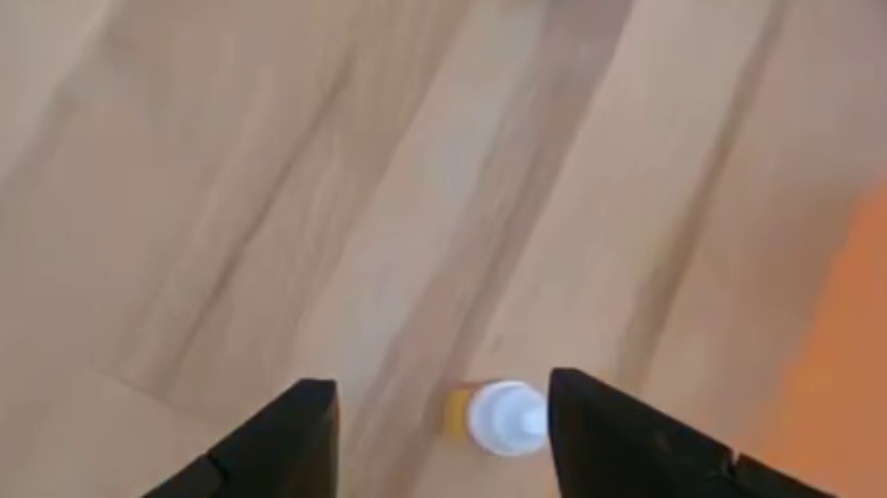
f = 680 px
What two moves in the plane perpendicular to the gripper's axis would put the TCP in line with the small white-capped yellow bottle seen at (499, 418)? right 1.5 centimetres / down 2.5 centimetres
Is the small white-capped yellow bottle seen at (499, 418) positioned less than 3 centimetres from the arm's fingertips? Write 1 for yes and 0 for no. 0
